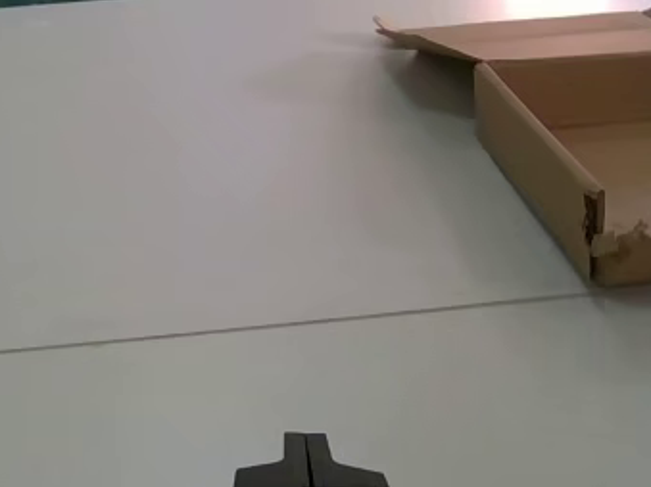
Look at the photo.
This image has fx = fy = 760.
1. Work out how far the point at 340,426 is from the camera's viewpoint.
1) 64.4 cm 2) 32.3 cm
2
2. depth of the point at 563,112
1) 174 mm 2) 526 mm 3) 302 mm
2
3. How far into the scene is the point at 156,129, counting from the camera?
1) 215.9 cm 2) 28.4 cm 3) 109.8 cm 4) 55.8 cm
4
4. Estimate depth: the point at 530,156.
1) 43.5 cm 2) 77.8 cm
1
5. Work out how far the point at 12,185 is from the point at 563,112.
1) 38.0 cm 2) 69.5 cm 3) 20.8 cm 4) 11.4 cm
1
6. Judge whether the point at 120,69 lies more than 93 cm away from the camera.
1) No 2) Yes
1
